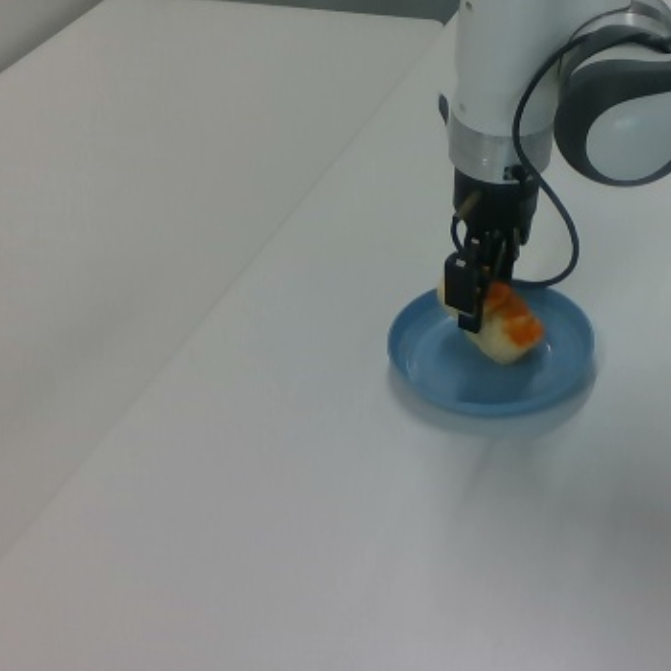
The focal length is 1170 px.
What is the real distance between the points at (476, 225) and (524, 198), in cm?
4.7
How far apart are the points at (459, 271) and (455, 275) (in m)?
0.007
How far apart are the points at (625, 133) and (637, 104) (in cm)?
2.1
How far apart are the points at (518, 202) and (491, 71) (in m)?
0.13
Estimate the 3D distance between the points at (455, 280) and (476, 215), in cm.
6.2
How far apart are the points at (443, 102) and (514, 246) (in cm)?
15.1
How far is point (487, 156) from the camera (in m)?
0.94
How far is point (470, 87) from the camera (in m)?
0.92
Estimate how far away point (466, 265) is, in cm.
99.9
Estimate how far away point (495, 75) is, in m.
0.90
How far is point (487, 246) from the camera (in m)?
1.02
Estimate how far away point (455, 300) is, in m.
1.04
